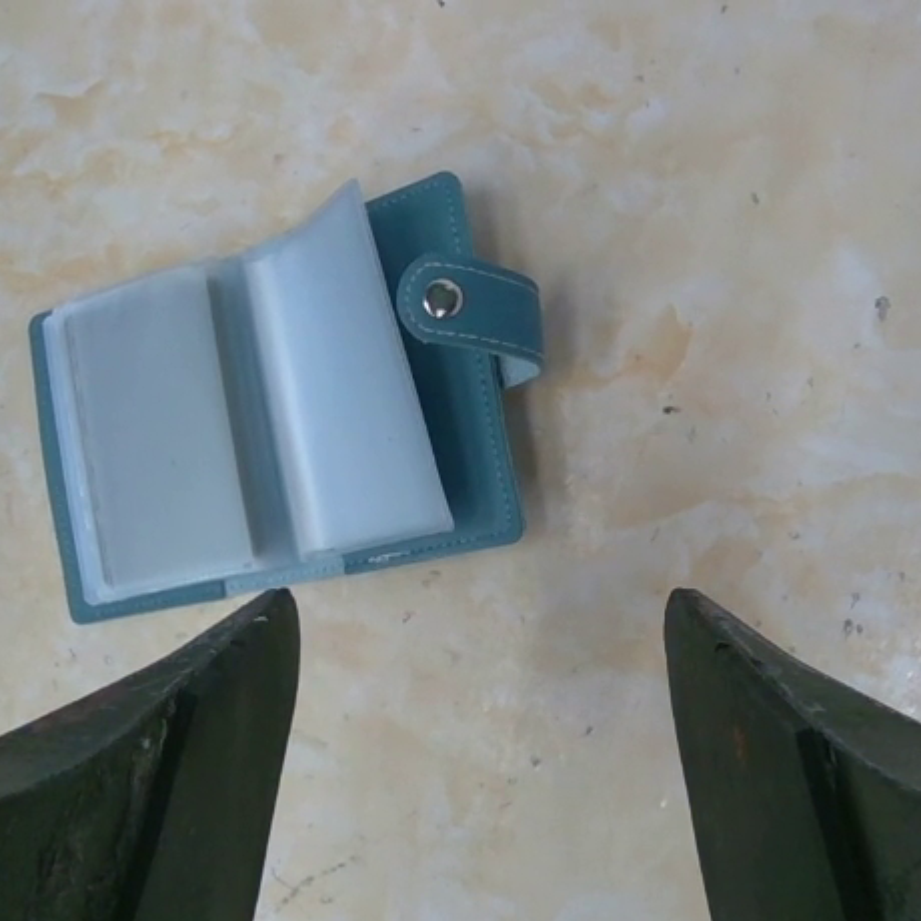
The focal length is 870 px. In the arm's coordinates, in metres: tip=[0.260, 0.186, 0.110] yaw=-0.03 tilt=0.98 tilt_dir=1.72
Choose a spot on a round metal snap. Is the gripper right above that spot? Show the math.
Round metal snap: at (447, 301)
Going straight down, the gripper lands at: (578, 590)
Gap right in the picture ≈ -0.024 m
Gap up in the picture ≈ 0.070 m
Picture right, in the arm's axes = (cos(yaw), sin(yaw)) = (cos(-0.03), sin(-0.03)) = (1.000, -0.030)
Picture up, in the arm's axes = (-sin(yaw), cos(yaw)) = (0.030, 1.000)
Move = gap right × picture right + gap up × picture up = -0.024 × (1.000, -0.030) + 0.070 × (0.030, 1.000) = (-0.022, 0.071) m
Goal = tip + move = (0.260, 0.186) + (-0.022, 0.071) = (0.238, 0.257) m
Distance to move = √((-0.022)² + 0.071²) = 0.074 m
Lined up (within 0.02 m)? 0.074 ≥ 0.02, so no
